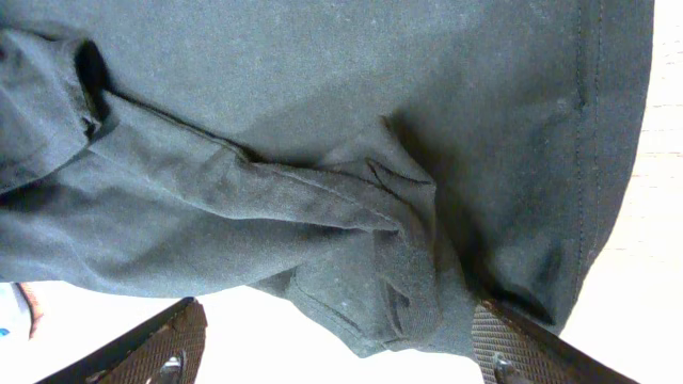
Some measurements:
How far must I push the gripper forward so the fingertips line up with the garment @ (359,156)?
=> Approx. 8.6 centimetres
